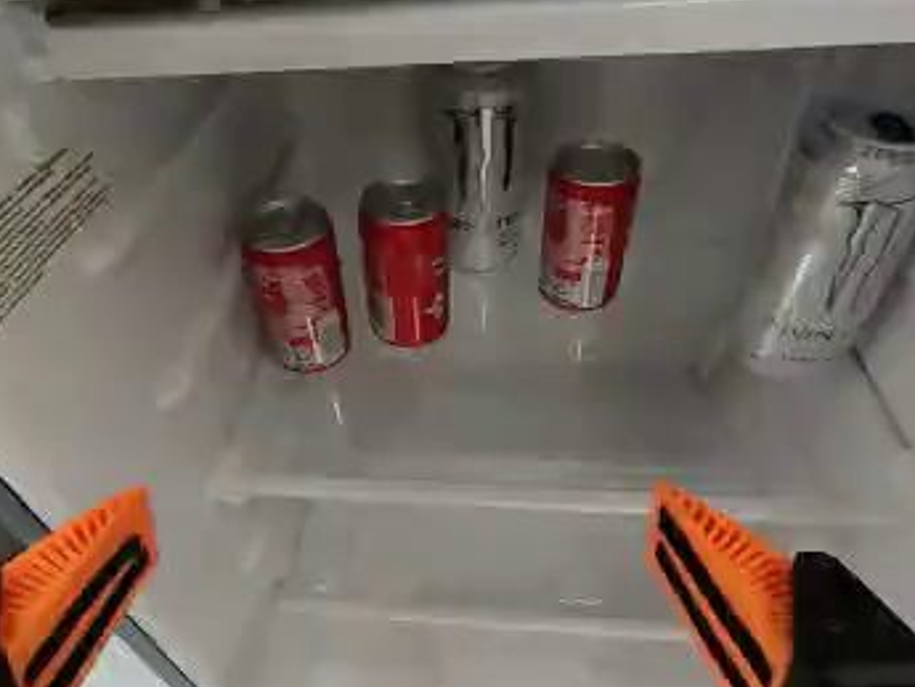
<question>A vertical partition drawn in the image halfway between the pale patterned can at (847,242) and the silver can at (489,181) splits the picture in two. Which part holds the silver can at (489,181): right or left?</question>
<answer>left</answer>
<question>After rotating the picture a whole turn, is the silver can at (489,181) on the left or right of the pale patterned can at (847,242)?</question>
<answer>left</answer>
